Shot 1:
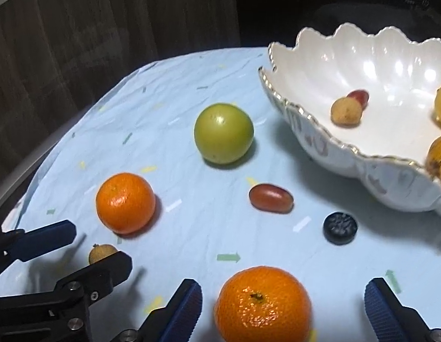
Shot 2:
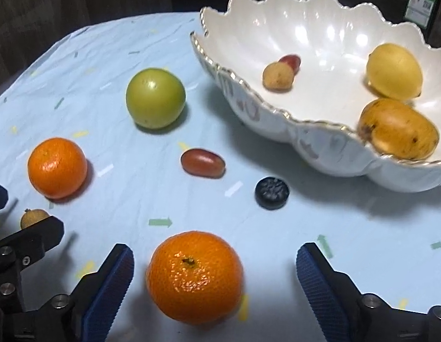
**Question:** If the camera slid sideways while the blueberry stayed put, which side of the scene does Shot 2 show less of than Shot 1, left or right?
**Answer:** left

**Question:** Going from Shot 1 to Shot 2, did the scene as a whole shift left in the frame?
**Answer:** yes

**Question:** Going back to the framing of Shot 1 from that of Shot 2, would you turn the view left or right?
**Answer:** left

